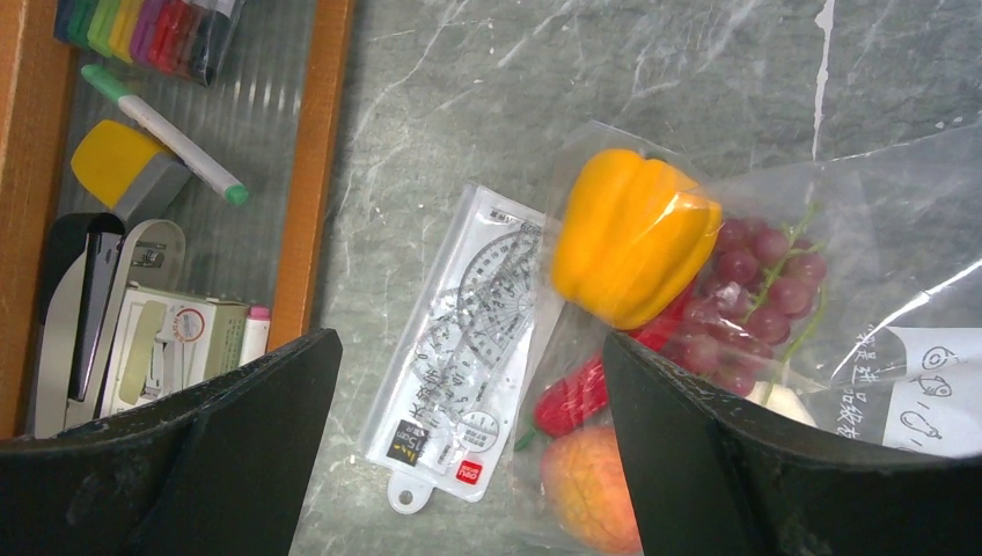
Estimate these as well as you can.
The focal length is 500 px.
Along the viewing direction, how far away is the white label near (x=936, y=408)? ~19.8 cm
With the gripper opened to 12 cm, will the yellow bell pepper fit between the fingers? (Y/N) Y
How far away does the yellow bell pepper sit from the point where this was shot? ~22.7 cm
